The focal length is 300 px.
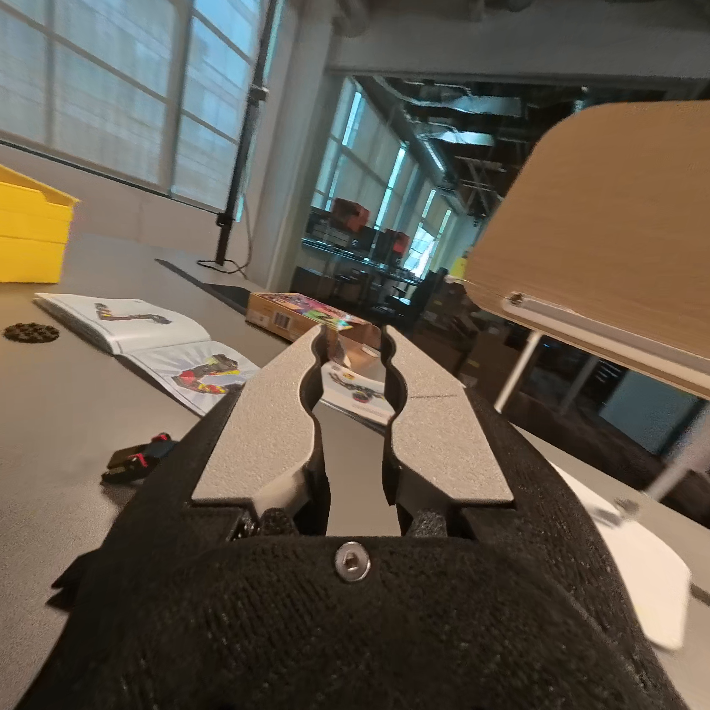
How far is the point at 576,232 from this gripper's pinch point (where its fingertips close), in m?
0.27

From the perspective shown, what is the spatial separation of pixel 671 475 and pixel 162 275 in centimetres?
71.2

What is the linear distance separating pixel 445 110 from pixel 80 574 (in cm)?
474.2

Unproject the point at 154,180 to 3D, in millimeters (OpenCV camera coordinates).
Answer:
(-1713, -1492, 2543)

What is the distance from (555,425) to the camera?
2.92 m

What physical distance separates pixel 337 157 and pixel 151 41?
7.414 ft

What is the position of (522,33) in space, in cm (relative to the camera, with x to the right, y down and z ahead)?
(118.3, -226.8, 210.1)

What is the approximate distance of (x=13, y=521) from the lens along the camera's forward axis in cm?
13.2

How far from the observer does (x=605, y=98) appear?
8.549ft

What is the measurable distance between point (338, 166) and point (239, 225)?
1.80 meters

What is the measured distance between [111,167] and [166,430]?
3.10 m

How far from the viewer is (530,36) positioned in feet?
6.83

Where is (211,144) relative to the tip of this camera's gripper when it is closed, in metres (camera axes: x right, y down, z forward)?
(-1.343, -1.957, 2.639)

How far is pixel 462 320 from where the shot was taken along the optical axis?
270.4 cm

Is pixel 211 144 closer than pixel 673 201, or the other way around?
pixel 673 201

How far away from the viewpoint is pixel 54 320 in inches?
11.21

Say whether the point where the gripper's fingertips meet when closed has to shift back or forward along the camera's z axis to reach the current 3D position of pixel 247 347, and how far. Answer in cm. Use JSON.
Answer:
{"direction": "forward", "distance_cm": 22.4}

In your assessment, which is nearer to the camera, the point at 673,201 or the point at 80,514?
the point at 80,514

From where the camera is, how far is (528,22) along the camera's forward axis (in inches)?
81.77

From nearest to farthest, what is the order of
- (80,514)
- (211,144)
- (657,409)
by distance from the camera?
(80,514)
(211,144)
(657,409)

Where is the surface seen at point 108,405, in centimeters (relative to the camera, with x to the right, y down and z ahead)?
(-17.5, 3.6, 21.2)

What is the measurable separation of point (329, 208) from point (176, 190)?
2.14m

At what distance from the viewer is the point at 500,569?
49 mm

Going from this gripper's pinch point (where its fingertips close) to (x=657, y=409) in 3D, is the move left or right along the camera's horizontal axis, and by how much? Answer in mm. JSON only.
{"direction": "right", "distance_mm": 3231}

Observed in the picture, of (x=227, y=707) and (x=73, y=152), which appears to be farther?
(x=73, y=152)

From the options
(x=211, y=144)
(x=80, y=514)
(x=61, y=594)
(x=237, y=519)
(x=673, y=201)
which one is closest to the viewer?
(x=237, y=519)

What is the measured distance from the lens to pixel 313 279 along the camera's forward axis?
3.85 meters
